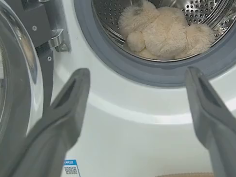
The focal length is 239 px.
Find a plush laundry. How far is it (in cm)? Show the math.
Pixel: (162, 33)
Endpoints: (118, 22), (211, 45)
Span in pixels = √((211 - 118)² + (45 - 22)²) = 96 px
Real span ≈ 21.1 cm
Depth = focal length · real span / span in pixels = 239 · 21.1 / 96 = 52.5 cm
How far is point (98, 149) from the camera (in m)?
0.528
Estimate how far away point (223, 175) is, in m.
0.066
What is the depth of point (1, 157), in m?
0.297
